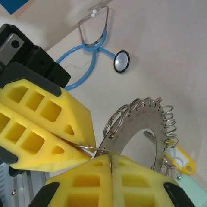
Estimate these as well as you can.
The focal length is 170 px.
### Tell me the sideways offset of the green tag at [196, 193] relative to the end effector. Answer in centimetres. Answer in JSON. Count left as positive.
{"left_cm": -9.8}

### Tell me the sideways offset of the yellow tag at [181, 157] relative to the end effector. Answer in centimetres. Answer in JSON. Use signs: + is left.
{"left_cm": -9.1}

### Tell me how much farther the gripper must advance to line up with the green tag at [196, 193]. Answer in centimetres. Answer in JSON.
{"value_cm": 5.7}

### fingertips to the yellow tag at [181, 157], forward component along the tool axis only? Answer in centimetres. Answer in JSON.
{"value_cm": 9.5}

